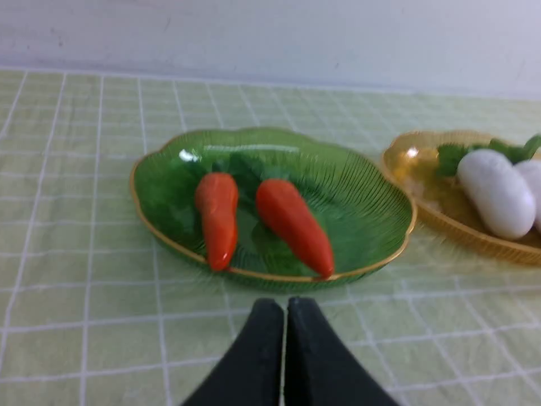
1. From where this photo was taken, how far away is the spot at pixel column 477, row 346? Round it.
37 cm
2. From where this photo was taken, how far away is the green plate at pixel column 364, row 209? Round it.
49 cm
3. From where this photo was taken, how far away is the spot at pixel column 96, row 163? Round it.
52 cm
4. From where this photo was taken, how far away is the spot at pixel column 480, row 56? Round it.
86 cm
5. From where this photo was taken, how far away is the spot at pixel column 370, row 277? Round it.
41 cm
6. From where this photo was taken, how far away is the carrots at pixel column 217, row 219? Round it.
37 cm
7. the depth at the spot at pixel column 84, row 140? Round it.
55 cm
